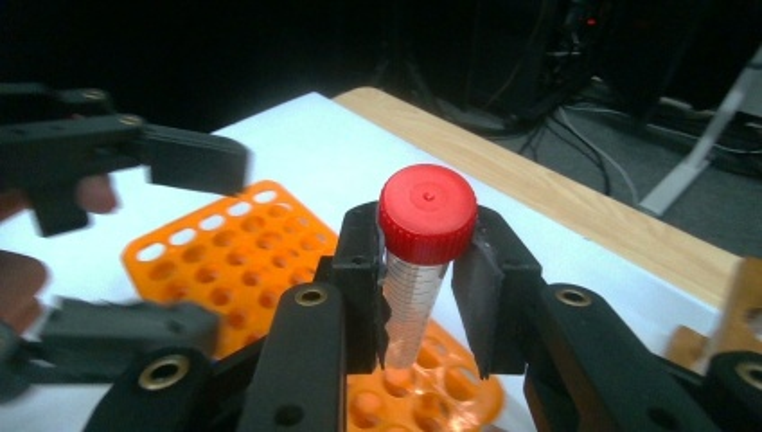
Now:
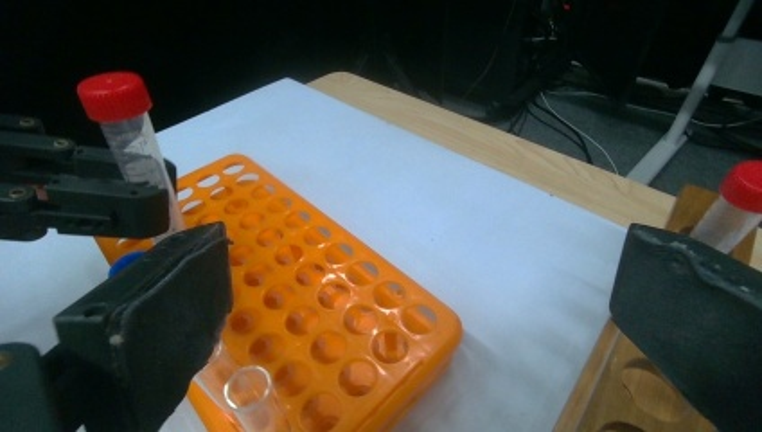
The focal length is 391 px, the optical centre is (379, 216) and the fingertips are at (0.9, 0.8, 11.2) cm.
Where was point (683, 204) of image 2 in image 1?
[745, 279]
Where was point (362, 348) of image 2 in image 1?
[401, 412]
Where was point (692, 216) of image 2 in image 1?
[757, 297]
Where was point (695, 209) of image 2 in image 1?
[758, 288]
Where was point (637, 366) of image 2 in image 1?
out of view
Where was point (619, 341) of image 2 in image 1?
out of view
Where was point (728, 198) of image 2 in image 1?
out of view
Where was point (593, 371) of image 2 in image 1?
out of view
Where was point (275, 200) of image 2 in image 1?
[309, 236]
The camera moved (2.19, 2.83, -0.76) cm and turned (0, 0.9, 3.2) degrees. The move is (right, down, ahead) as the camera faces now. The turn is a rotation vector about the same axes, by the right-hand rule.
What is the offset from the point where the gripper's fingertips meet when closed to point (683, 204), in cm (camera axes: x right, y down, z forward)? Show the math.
Match in image 1: (745, 279)
Lens distortion: small
With the camera's turn undone = (745, 279) rotated by (0, -0.9, -3.2) degrees = (737, 258)
Disparity in x = 737 - 683 = 54 px
Pixels from centre = 737 - 379 = 358 px
Depth = (focal length * move right - pixels from centre * move ahead) / disparity = (391 * 2.19 - 358 * (-0.76)) / 54 = (856.29 - (-272.08)) / 54 = 1128.37 / 54 = 20.9 cm
Right of the camera: about 16.4 cm
Down from the camera: about -0.7 cm
Offset = (right, down, depth) - fingertips = (16.4, -0.7, 20.9) - (0.9, 0.8, 11.2) = (15.5, -1.5, 9.7) cm
If I closed now, would that point be between the fingertips? no
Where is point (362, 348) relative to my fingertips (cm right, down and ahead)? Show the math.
Match in image 1: (401, 412)
Lens distortion: small
With the camera's turn undone = (401, 412) rotated by (0, -0.9, -3.2) degrees = (406, 410)
Disparity in y = 410 - 348 = 62 px
Pixels from centre = 410 - 216 = 194 px
Depth = (focal length * move down - pixels from centre * move ahead) / disparity = (391 * 2.83 - 194 * (-0.76)) / 62 = (1106.53 - (-147.44)) / 62 = 1253.97 / 62 = 20.2 cm
Right of the camera = (x - centre x) * depth / focal length = (362 - 379) * 20.2 / 391 = -0.9 cm
Down from the camera = (y - centre y) * depth / focal length = (348 - 216) * 20.2 / 391 = 6.8 cm
Offset = (right, down, depth) - fingertips = (-0.9, 6.8, 20.2) - (0.9, 0.8, 11.2) = (-1.8, 6.0, 9.0) cm
If I closed now, would that point be between the fingertips? no
